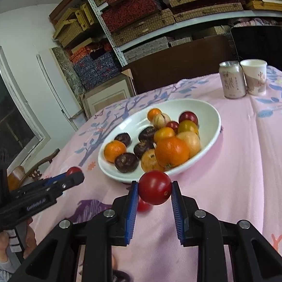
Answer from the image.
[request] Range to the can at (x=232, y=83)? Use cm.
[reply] 29.5 centimetres
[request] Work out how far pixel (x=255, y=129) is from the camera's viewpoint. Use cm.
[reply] 20.8 centimetres
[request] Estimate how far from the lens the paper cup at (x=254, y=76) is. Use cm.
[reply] 25.1 centimetres
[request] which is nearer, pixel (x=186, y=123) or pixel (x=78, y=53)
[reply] Pixel (x=186, y=123)
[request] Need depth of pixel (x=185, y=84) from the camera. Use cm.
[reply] 52.5 centimetres
